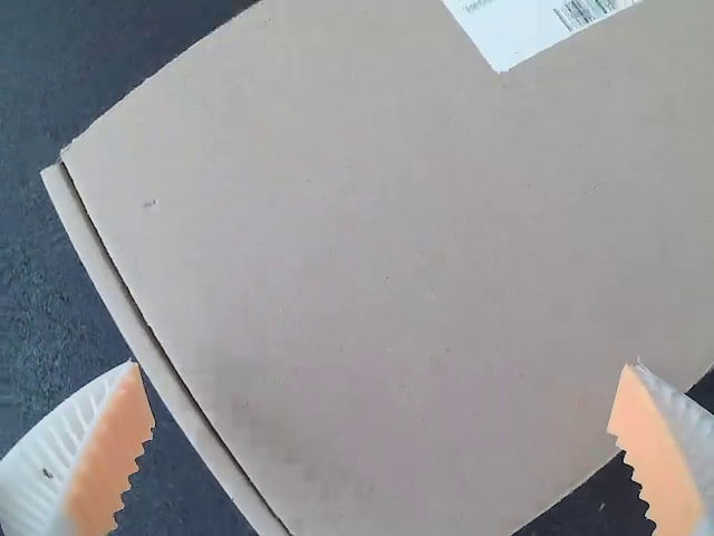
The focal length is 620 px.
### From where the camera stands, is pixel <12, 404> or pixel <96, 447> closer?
pixel <96, 447>

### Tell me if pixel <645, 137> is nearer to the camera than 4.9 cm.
no

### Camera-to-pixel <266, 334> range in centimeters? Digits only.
12.1

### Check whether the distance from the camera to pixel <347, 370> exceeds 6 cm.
yes

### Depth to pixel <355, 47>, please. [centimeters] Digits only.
12.3

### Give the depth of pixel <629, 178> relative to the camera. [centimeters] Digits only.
12.3

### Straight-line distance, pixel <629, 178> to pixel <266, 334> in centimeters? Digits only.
8.4

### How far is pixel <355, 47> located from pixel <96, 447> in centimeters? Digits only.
9.6

